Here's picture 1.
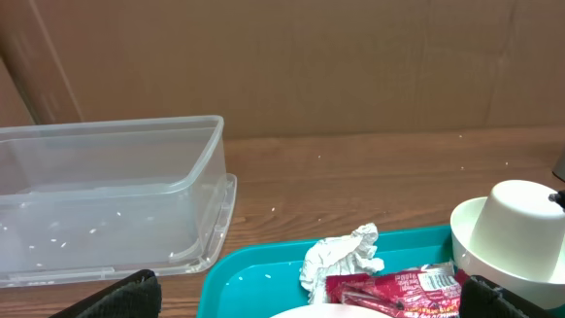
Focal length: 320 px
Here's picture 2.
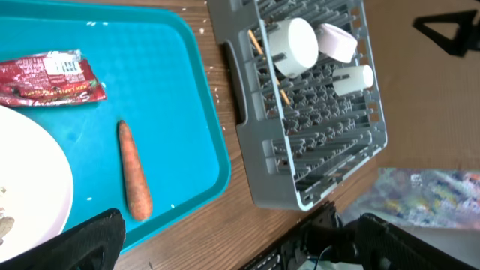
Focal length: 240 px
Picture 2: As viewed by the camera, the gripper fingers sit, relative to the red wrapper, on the right.
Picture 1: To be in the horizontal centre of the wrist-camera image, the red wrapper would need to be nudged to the left.
